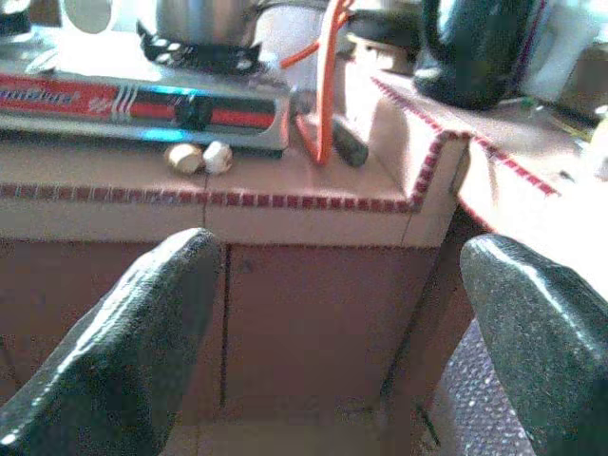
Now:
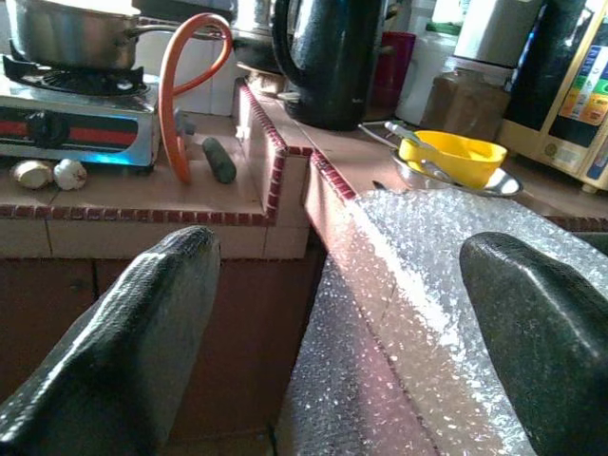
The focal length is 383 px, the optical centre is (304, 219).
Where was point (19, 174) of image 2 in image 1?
[175, 159]
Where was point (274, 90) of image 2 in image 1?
[391, 66]
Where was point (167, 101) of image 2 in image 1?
[328, 82]
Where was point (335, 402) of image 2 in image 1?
hidden
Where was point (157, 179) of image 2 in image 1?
[290, 162]
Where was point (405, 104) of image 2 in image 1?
[534, 79]
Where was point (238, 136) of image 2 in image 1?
[350, 115]
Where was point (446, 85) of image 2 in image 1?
[602, 57]
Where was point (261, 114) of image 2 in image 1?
[391, 93]
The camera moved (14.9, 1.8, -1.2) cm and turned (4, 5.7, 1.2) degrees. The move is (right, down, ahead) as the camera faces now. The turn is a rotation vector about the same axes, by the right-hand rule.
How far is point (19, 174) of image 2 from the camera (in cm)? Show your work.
Match in image 1: (175, 159)
Lens distortion: small
Without the rotation = (175, 159) rotated by (-4, -5.7, -1.2) degrees = (131, 188)
Parallax in x = 131 - 19 = 112 px
Pixels from centre = 131 - 304 = -173 px
Depth = (focal length * move right - pixels from centre * move ahead) / parallax = (383 * 14.9 - (-173) * (-1.2)) / 112 = (5706.7 - 207.6) / 112 = 5499.1 / 112 = 49.1 cm
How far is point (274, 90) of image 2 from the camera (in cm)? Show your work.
Match in image 1: (391, 66)
Lens distortion: small
Without the rotation = (391, 66) rotated by (-4, -5.7, -1.2) degrees = (347, 97)
Parallax in x = 347 - 274 = 73 px
Pixels from centre = 347 - 304 = 43 px
Depth = (focal length * move right - pixels from centre * move ahead) / parallax = (383 * 14.9 - 43 * (-1.2)) / 73 = (5706.7 - (-51.6)) / 73 = 5758.3 / 73 = 78.9 cm
